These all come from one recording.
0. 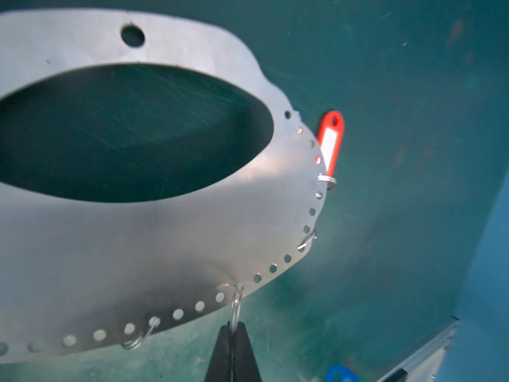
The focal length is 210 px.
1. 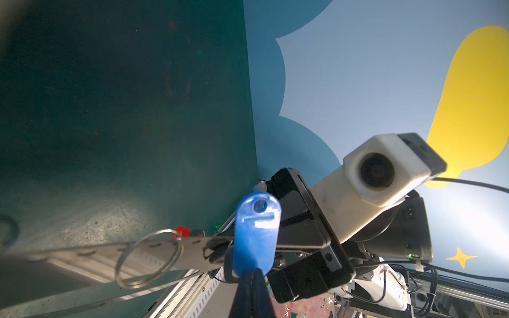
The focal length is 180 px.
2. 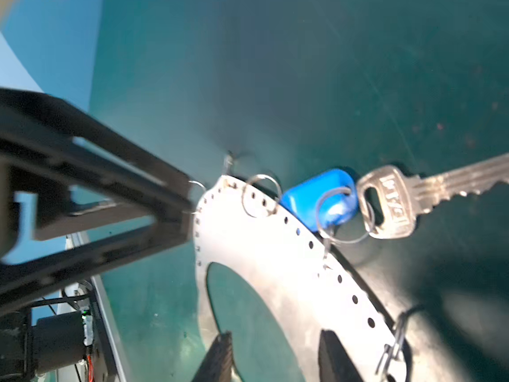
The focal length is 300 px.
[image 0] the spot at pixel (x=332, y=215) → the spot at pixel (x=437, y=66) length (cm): 15
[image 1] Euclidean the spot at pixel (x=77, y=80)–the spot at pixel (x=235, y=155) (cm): 36
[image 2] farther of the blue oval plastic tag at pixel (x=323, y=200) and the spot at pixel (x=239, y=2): spot at pixel (x=239, y=2)
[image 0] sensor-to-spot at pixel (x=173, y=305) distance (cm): 9
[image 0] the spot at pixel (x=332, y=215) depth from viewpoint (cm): 18
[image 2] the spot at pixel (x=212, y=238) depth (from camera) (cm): 21
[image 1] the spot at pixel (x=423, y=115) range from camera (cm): 47
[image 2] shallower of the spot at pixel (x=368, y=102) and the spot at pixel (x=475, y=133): spot at pixel (x=475, y=133)
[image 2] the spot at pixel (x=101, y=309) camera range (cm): 44
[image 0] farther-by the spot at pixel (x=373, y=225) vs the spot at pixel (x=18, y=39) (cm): 16
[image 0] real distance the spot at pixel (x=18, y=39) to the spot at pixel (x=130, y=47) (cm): 3
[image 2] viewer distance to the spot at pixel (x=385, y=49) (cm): 11
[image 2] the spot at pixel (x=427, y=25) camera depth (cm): 10
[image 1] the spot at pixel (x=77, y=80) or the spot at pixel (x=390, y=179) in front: spot at pixel (x=390, y=179)
